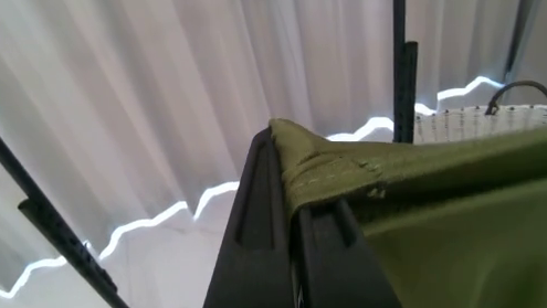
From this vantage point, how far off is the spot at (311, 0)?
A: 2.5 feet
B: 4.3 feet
B
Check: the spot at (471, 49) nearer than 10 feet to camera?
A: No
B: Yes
B
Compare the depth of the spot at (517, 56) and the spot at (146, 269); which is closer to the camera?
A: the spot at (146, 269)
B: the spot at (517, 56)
A
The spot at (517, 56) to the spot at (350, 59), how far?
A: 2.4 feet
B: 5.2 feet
A
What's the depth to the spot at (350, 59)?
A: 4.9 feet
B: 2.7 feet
A
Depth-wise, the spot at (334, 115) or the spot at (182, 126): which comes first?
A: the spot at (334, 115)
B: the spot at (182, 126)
B
